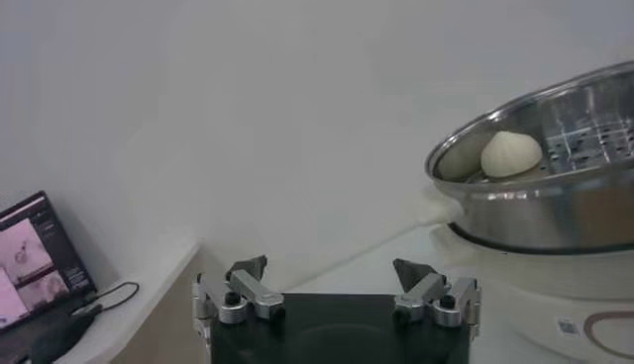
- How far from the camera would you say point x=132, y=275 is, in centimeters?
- 71.8 cm.
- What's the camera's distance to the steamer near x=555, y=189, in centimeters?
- 26.1 cm.
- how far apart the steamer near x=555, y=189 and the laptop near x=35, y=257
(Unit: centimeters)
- 95.8 cm.
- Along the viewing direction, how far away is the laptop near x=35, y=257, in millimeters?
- 721 mm.
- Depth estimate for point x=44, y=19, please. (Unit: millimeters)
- 649 mm.
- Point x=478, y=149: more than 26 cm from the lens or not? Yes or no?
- Yes.
